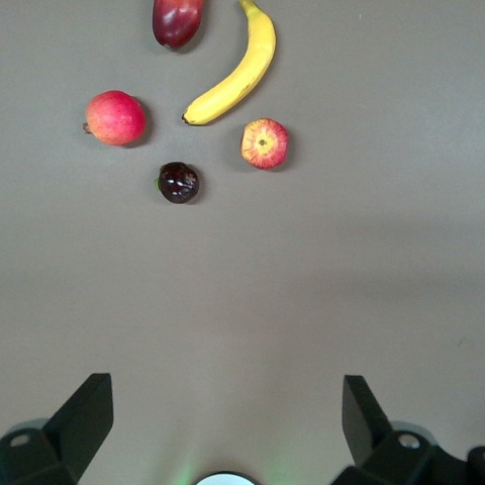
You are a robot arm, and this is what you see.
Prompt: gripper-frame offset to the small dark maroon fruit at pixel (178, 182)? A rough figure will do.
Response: Shift 10 centimetres left, 12 centimetres up and 41 centimetres forward.

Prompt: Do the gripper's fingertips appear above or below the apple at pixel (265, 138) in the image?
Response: In the image, the gripper's fingertips are below the apple at pixel (265, 138).

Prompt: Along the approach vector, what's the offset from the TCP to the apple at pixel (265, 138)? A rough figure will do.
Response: Roughly 38 centimetres.

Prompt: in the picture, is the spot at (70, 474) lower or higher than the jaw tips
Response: The spot at (70, 474) is lower in the picture.

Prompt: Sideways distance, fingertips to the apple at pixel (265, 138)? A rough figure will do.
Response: About 3 centimetres right.

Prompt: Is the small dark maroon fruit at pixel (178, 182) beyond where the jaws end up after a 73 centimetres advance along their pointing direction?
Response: no

